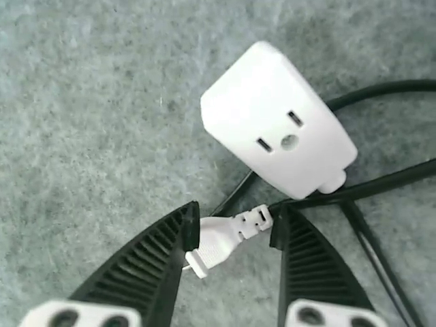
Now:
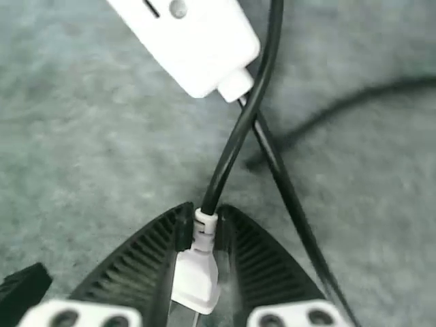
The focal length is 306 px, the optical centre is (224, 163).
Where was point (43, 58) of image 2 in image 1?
[50, 184]
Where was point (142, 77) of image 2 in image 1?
[118, 176]
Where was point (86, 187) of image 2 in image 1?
hidden
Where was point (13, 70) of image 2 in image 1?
[32, 200]
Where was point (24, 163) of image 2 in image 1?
[55, 269]
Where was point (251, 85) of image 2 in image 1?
moved
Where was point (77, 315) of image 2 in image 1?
on the gripper
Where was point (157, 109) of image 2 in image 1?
[136, 197]
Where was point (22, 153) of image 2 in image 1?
[52, 261]
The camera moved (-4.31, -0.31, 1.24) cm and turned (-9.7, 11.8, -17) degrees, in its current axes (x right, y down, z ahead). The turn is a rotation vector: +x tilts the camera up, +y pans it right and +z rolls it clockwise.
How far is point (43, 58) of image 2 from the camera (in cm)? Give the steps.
In image 1: (50, 184)
Lens distortion: small
Without the rotation = (50, 184) rotated by (9.7, -11.8, 17) degrees = (-40, 60)
Parallax in x = -40 - 43 = -83 px
Pixels from centre = -40 - 224 = -264 px
Depth = (focal length × move right - pixels from centre × move ahead) / parallax = (306 × (-4.31) - (-264) × 1.24) / (-83) = (-1318.86 - (-327.36)) / (-83) = -991.5 / (-83) = 11.9 cm
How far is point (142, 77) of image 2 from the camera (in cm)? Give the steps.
In image 1: (118, 176)
Lens distortion: small
Without the rotation = (118, 176) rotated by (9.7, -11.8, 17) degrees = (48, 78)
Parallax in x = 48 - 142 = -94 px
Pixels from centre = 48 - 224 = -176 px
Depth = (focal length × move right - pixels from centre × move ahead) / parallax = (306 × (-4.31) - (-176) × 1.24) / (-94) = (-1318.86 - (-218.24)) / (-94) = -1100.62 / (-94) = 11.7 cm
